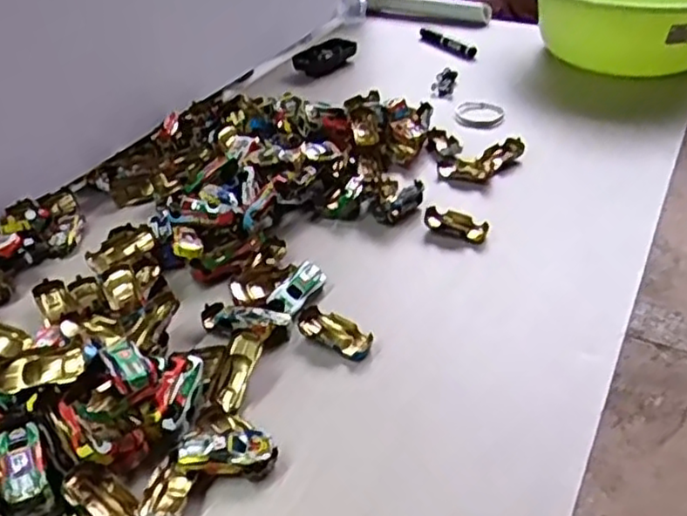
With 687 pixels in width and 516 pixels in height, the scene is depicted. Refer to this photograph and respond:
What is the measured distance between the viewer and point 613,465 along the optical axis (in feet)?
4.236

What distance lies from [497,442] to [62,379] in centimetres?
30.7

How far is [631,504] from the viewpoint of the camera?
1246 millimetres

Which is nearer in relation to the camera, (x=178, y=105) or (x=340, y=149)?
(x=340, y=149)

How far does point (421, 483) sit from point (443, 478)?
1.5cm

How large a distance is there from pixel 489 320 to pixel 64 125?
54.7 cm

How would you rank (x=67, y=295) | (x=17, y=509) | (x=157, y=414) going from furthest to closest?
1. (x=67, y=295)
2. (x=157, y=414)
3. (x=17, y=509)

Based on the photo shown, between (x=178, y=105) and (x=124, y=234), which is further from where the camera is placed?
(x=178, y=105)

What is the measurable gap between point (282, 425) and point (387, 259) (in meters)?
0.214

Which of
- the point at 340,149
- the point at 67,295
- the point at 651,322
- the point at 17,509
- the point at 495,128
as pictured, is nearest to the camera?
the point at 17,509

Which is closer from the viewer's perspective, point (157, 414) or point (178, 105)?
point (157, 414)

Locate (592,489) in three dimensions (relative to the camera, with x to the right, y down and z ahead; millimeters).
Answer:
(450, 419, 1254)

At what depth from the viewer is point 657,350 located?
5.035 feet

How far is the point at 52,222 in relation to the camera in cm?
67.8

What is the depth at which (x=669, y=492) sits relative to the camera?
1.267 meters

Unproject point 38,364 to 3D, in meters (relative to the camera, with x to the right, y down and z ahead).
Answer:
(-0.220, 0.077, 0.501)

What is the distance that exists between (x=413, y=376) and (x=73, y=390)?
24.9 cm

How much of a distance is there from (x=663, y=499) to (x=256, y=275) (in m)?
1.015

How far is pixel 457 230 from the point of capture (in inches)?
26.80

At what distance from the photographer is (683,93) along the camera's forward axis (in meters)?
0.849

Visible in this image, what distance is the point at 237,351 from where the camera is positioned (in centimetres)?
53.1

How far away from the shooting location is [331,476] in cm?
46.6

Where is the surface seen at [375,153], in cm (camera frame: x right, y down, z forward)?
(3.6, -11.6, 77.5)
